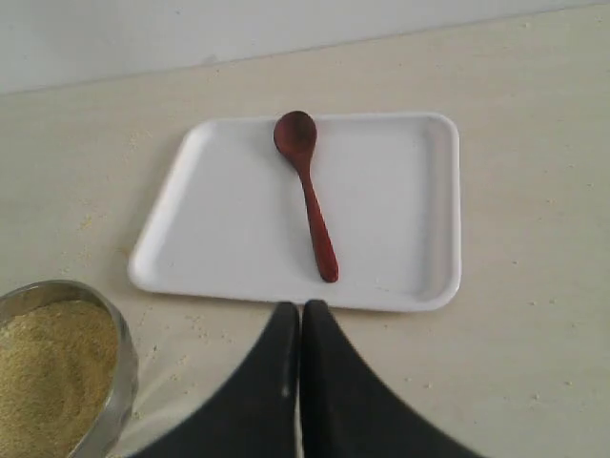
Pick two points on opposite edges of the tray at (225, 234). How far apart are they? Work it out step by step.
True size ≈ 26.2 cm
Edge pixels: (152, 212), (459, 212)
Size in the image = 459 − 152 = 307 px
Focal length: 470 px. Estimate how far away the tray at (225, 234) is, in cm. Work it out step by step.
Distance = focal length × true size / size in the image = 470 × 26.2 / 307 = 40.1 cm
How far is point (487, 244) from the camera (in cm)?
34.7
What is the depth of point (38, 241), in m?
0.45
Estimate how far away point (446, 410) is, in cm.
28.7
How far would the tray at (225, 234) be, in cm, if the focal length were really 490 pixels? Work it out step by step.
Distance = focal length × true size / size in the image = 490 × 26.2 / 307 = 41.8 cm
